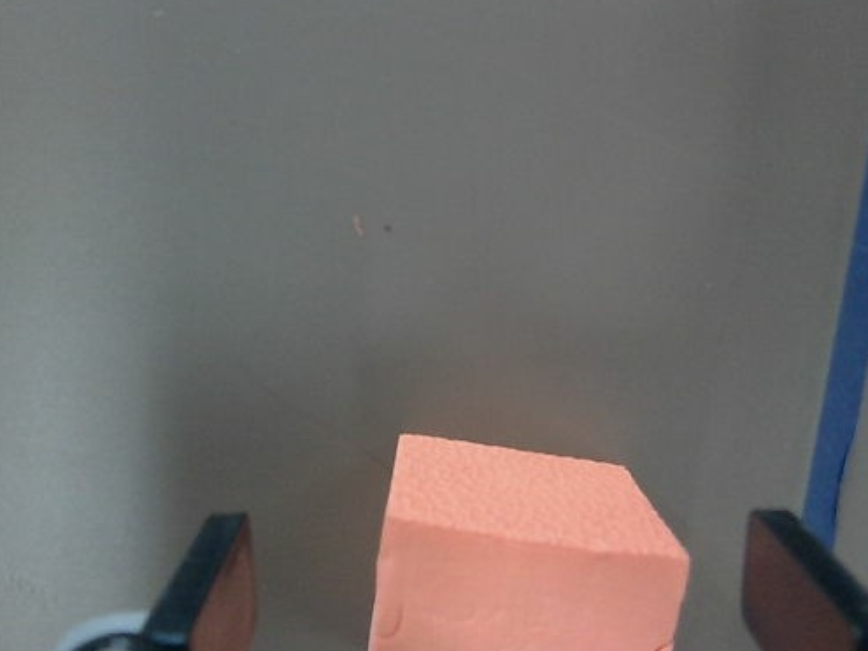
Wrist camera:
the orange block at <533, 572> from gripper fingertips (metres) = 0.010
